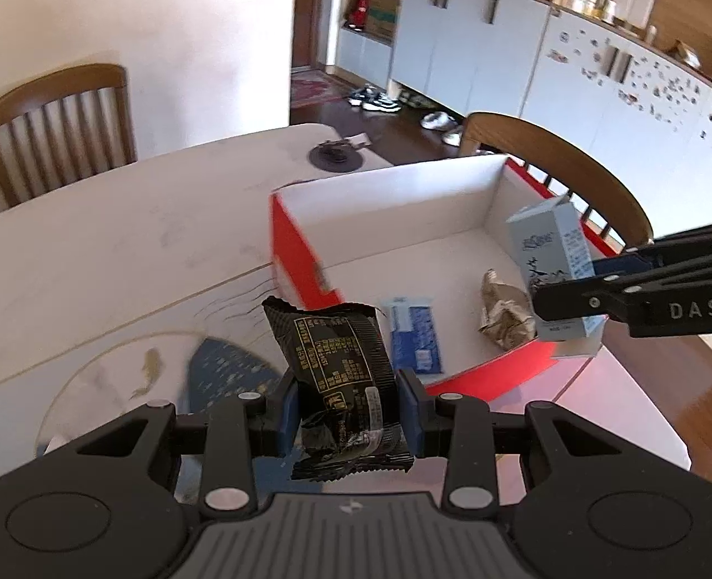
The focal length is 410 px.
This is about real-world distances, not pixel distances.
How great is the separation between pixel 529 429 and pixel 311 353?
7.4 cm

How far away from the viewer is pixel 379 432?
129 mm

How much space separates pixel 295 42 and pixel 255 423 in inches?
132.08

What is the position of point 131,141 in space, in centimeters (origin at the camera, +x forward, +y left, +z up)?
(101.3, 64.5, 42.1)

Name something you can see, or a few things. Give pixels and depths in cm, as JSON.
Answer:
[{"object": "red box", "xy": [298, 251], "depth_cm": 31.9}, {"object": "round blue-patterned mat", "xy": [220, 373], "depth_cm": 34.2}, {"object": "black snack packet", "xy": [337, 367], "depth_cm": 13.4}]

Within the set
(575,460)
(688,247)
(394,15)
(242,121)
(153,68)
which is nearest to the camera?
(575,460)

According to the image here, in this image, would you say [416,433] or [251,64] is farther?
[251,64]

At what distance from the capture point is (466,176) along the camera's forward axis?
17.29 inches

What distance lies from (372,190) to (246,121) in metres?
1.111

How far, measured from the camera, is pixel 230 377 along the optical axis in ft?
1.120

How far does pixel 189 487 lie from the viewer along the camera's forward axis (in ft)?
0.876

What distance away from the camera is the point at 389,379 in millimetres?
136

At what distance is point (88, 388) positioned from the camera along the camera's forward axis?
30.8 cm

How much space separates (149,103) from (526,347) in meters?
1.235

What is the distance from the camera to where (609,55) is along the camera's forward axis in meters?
1.362

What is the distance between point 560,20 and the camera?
146.2 centimetres

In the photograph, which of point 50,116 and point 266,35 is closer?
point 50,116

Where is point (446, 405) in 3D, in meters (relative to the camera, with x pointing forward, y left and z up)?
(0.101, -0.023, -0.030)
